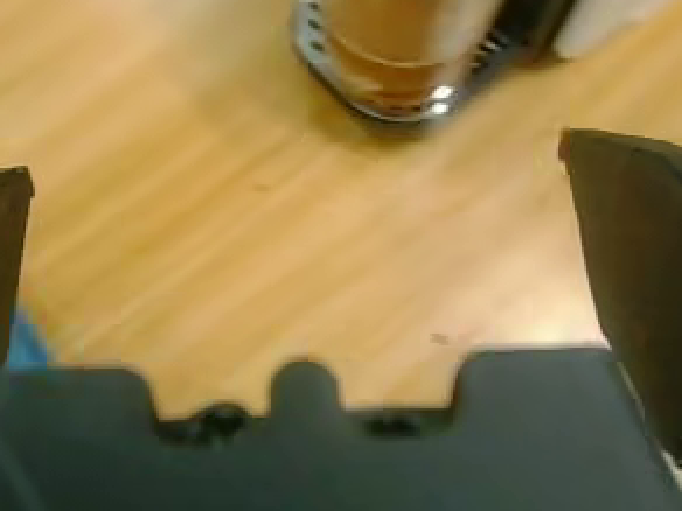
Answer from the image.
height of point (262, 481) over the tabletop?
222 millimeters

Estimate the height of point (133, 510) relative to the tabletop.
223 millimeters

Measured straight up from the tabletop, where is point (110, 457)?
221 millimeters

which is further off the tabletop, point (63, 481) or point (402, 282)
point (63, 481)

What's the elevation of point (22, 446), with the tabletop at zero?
220 millimeters

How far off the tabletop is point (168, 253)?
0 millimeters

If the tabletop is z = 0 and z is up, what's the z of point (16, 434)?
219 millimeters

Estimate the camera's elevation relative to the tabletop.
275 millimeters

